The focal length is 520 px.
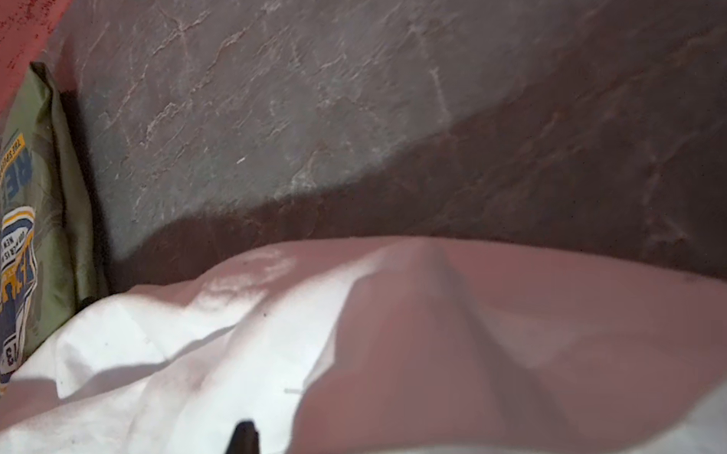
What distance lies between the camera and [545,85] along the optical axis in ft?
0.48

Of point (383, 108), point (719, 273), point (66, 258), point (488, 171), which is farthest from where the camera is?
point (66, 258)

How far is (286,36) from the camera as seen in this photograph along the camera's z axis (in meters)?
0.21

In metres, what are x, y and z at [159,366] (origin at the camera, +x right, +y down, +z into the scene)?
(-0.090, 0.057, 0.223)

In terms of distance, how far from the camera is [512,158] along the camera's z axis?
0.502ft

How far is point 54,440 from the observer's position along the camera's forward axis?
229 mm

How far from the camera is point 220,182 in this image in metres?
0.25

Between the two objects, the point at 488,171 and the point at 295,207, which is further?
the point at 295,207

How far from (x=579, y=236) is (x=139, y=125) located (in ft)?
0.87

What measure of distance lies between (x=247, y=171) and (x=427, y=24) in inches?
4.14

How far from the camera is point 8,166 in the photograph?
399 mm

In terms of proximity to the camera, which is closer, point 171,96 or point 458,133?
point 458,133

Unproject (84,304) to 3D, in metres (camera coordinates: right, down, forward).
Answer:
(-0.178, 0.046, 0.311)

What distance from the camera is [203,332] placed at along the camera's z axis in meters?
0.20

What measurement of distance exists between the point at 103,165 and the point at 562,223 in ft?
1.03

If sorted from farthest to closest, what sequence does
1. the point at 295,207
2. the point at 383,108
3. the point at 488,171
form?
the point at 295,207 > the point at 383,108 > the point at 488,171

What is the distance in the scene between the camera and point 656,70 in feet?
0.43

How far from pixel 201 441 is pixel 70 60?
351 millimetres

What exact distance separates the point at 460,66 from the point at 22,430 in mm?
247

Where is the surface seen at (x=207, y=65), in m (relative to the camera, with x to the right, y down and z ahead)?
(-0.082, -0.080, 0.256)

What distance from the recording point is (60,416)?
23.0 cm

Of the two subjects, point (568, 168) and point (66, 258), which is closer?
point (568, 168)

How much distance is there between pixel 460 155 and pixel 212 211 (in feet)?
0.45
